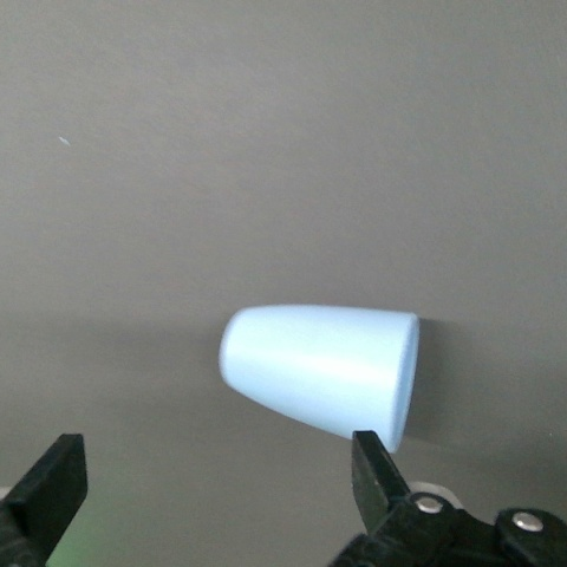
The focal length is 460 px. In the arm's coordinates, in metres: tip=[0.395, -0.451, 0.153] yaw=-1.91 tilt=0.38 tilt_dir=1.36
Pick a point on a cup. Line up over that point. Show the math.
Cup: at (323, 377)
Spot straight below the gripper: (295, 379)
Gap right in the picture ≈ 0.016 m
Gap up in the picture ≈ 0.003 m
Picture right, in the arm's axes = (cos(yaw), sin(yaw)) = (cos(-1.91), sin(-1.91)) = (-0.333, -0.943)
Picture up, in the arm's axes = (-sin(yaw), cos(yaw)) = (0.943, -0.333)
Move = gap right × picture right + gap up × picture up = 0.016 × (-0.333, -0.943) + 0.003 × (0.943, -0.333) = (-0.002, -0.016) m
Target = tip + move = (0.395, -0.451) + (-0.002, -0.016) = (0.393, -0.467) m
Length of the move = √((-0.002)² + (-0.016)²) = 0.016 m
Lined up before moving (within 0.02 m)? 0.016 < 0.02, so yes
